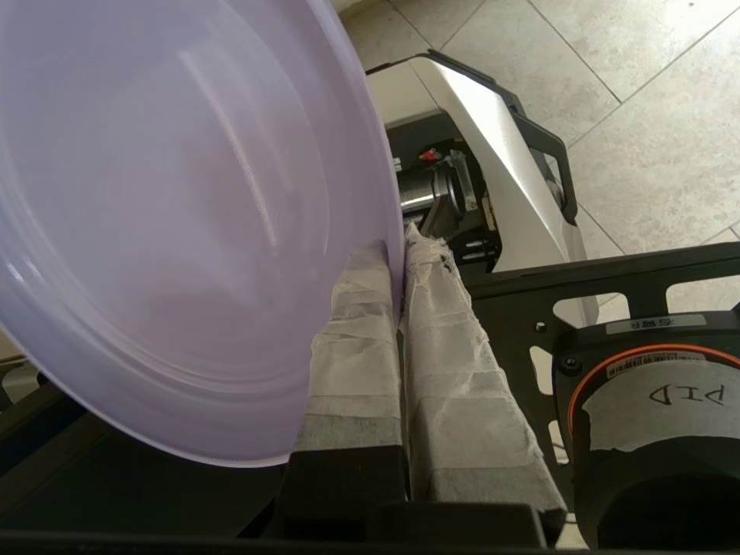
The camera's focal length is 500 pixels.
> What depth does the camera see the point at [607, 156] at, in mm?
~1059 millimeters
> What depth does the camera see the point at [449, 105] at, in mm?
~861 millimeters
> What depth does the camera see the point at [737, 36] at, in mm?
~901 millimeters
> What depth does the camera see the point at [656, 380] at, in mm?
~217 millimeters
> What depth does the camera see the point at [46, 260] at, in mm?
~206 millimeters
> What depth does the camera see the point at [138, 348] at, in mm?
~216 millimeters
